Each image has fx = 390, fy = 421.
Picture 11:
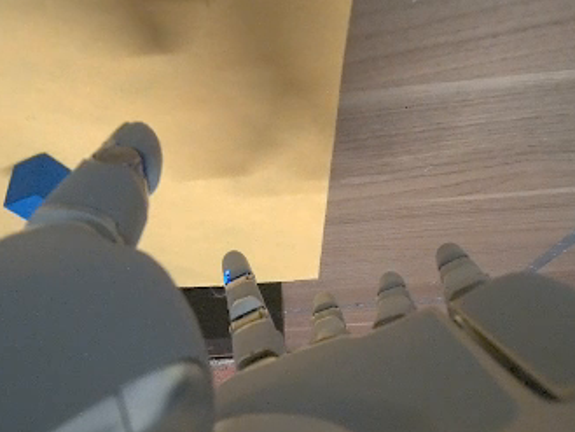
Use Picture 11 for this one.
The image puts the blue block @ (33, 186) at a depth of 8.4 inches.
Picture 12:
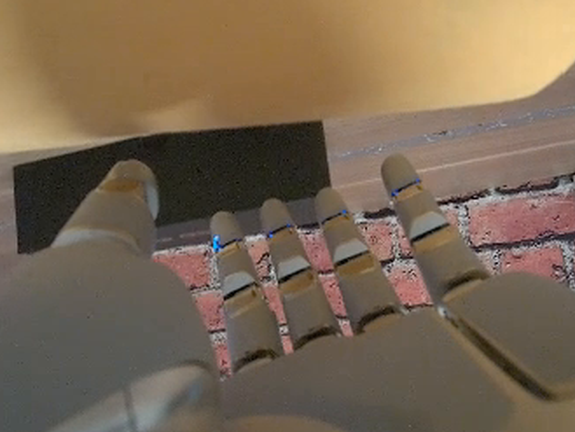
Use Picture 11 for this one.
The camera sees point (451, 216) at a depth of 12.4 inches.
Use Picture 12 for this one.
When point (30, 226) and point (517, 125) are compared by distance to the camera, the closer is point (30, 226).
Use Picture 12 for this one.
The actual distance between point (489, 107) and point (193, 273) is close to 18.4 inches.
